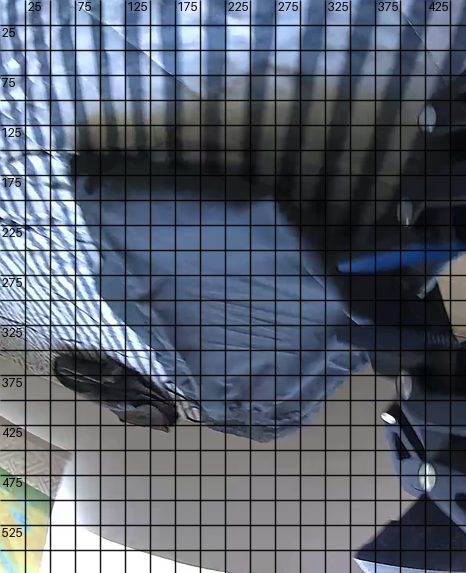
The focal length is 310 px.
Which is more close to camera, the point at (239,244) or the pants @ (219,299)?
Going with the point at (239,244).
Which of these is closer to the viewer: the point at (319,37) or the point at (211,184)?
Looks like the point at (319,37).
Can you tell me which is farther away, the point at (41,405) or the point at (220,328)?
That's the point at (41,405).
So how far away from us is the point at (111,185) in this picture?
The camera is 0.159 m from the point at (111,185).
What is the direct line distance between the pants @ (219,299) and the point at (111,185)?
Around 0.123 m, point to point.
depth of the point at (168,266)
I'd say 0.220 m.
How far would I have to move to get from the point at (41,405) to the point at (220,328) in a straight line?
They're about 0.900 m apart.
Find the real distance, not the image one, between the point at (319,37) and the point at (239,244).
Straight line: 0.118 m.
